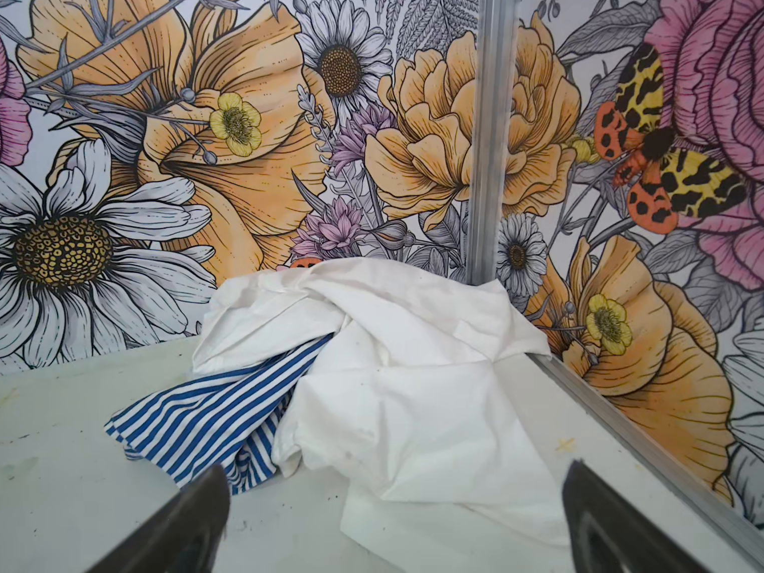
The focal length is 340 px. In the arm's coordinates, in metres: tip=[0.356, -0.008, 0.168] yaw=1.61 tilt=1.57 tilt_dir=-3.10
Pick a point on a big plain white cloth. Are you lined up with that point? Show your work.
Big plain white cloth: at (399, 413)
Spot straight below the gripper: below the image
Offset right in the image ≈ 0.001 m
Offset up in the image ≈ 0.122 m
Image right, in the arm's axes = (cos(yaw), sin(yaw)) = (cos(1.61), sin(1.61)) = (-0.039, 0.999)
Image up, in the arm's axes = (-sin(yaw), cos(yaw)) = (-0.999, -0.039)
Move = offset right × image right + offset up × image up = 0.001 × (-0.039, 0.999) + 0.122 × (-0.999, -0.039) = (-0.122, -0.004) m
Goal = tip + move = (0.356, -0.008) + (-0.122, -0.004) = (0.234, -0.012) m
Distance to move = √((-0.122)² + (-0.004)²) = 0.122 m
Lined up (within 0.02 m)? 0.122 ≥ 0.02, so no
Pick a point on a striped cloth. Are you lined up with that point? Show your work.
Striped cloth: at (209, 421)
Spot straight below the gripper: below the image
Offset right in the image ≈ -0.140 m
Offset up in the image ≈ 0.122 m
Image right, in the arm's axes = (cos(yaw), sin(yaw)) = (cos(1.61), sin(1.61)) = (-0.039, 0.999)
Image up, in the arm's axes = (-sin(yaw), cos(yaw)) = (-0.999, -0.039)
Move = offset right × image right + offset up × image up = -0.140 × (-0.039, 0.999) + 0.122 × (-0.999, -0.039) = (-0.116, -0.145) m
Goal = tip + move = (0.356, -0.008) + (-0.116, -0.145) = (0.240, -0.153) m
Distance to move = √((-0.116)² + (-0.145)²) = 0.186 m
Lined up (within 0.02 m)? 0.186 ≥ 0.02, so no
